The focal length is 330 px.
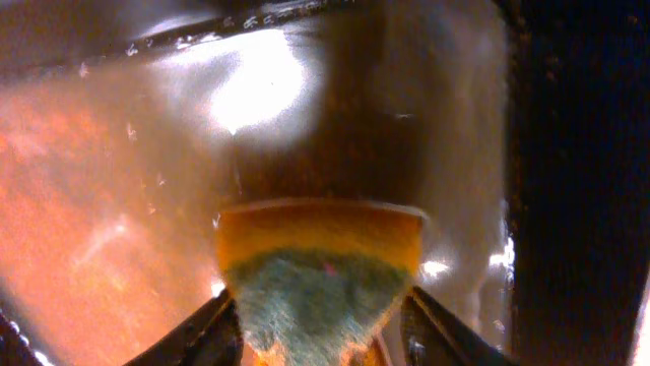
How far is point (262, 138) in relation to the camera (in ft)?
0.30

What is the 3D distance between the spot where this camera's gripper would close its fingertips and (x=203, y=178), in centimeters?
5.0

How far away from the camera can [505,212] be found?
0.10m

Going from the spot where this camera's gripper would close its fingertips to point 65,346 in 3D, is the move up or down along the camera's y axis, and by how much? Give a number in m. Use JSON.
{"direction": "down", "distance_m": 0.029}

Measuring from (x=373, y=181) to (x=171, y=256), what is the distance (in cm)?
7.1

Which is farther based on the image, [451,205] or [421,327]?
[451,205]

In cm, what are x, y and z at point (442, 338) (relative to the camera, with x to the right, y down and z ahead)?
(2.4, 3.1, 6.5)

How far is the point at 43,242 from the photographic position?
0.11 meters

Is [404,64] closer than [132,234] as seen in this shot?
Yes

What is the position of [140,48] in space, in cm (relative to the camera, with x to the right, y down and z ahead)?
(-4.7, -3.4, 8.4)

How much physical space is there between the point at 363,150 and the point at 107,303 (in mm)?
106

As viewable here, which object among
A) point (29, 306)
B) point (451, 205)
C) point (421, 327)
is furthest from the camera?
point (29, 306)

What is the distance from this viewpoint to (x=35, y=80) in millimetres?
88

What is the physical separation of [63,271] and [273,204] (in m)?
0.08

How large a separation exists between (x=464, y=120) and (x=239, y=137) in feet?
0.20

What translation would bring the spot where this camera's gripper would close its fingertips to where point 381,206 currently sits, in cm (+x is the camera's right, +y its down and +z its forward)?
(1.8, -2.7, 0.3)

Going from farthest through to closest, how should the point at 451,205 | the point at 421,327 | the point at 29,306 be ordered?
the point at 29,306, the point at 451,205, the point at 421,327

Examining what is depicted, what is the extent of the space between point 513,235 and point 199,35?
0.346 feet

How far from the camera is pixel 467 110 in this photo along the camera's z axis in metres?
0.09

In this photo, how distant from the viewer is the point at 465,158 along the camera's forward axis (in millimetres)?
91

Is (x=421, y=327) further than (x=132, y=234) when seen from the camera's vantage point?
No

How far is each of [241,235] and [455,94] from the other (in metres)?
0.07

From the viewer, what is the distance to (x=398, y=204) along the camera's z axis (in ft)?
0.32

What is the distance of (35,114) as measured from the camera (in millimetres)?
92

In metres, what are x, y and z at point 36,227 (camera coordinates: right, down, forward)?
(-0.093, 0.015, 0.106)

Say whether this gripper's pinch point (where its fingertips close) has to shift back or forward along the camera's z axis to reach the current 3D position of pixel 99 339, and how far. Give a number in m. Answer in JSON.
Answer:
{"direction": "forward", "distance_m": 0.030}

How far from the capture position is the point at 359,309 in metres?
0.08
